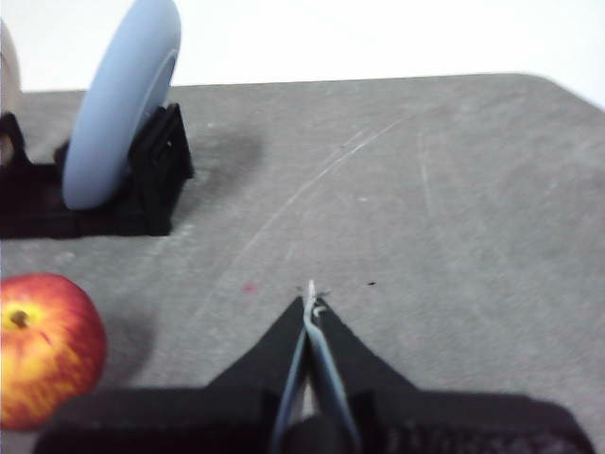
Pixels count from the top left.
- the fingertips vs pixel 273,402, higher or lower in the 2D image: Higher
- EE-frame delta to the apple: 122 millimeters left / 50 millimeters down / 57 millimeters forward
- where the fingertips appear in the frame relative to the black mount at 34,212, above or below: Below
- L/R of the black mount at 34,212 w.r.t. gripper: Left
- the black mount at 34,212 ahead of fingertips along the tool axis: 261 millimeters
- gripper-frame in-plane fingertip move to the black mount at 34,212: 255 millimeters left / 60 millimeters down
